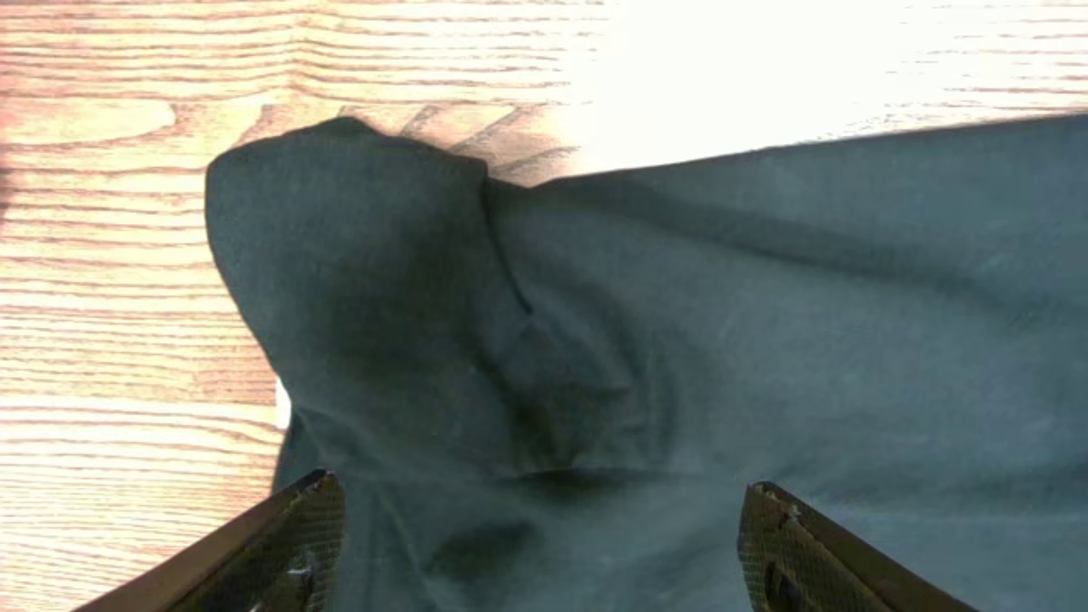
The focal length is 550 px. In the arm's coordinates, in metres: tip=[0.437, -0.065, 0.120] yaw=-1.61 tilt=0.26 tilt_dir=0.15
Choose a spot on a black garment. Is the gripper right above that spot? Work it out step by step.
Black garment: at (583, 349)
Going straight down, the gripper lands at: (559, 334)
Offset right in the picture ≈ 0.009 m
Offset up in the picture ≈ -0.006 m
Picture right, in the arm's axes = (cos(yaw), sin(yaw)) = (cos(-1.61), sin(-1.61)) = (-0.039, -0.999)
Picture up, in the arm's axes = (-sin(yaw), cos(yaw)) = (0.999, -0.039)
Move = offset right × picture right + offset up × picture up = 0.009 × (-0.039, -0.999) + (-0.006) × (0.999, -0.039) = (-0.006, -0.009) m
New position = tip + move = (0.437, -0.065) + (-0.006, -0.009) = (0.431, -0.074) m
Length of the move = √((-0.006)² + (-0.009)²) = 0.011 m
Lined up (within 0.02 m)? 0.011 < 0.02, so yes
